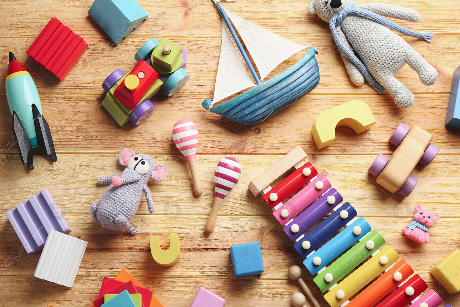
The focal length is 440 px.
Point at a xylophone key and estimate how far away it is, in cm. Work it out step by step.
Position in the image: (349, 260)
Edge pixels: (318, 286), (380, 235)
Apparent size = √((380 − 318)² + (286 − 235)²) = 80 px
Physical size ≈ 10.5 cm
Distance = focal length × physical size / apparent size = 440 × 10.5 / 80 = 57.8 cm
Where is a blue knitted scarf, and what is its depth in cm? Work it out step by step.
Position in the image: (377, 19)
Edge pixels: (329, 25), (430, 42)
Apparent size = √((430 − 329)² + (42 − 25)²) = 102 px
Physical size ≈ 15.1 cm
Distance = focal length × physical size / apparent size = 440 × 15.1 / 102 = 65.1 cm
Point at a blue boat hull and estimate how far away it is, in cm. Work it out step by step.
Position in the image: (271, 93)
Edge pixels: (224, 116), (318, 68)
Apparent size = √((318 − 224)² + (116 − 68)²) = 106 px
Physical size ≈ 14.8 cm
Distance = focal length × physical size / apparent size = 440 × 14.8 / 106 = 61.4 cm
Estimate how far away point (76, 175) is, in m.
0.62
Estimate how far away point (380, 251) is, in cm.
57.5
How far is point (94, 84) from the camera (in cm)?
64.9
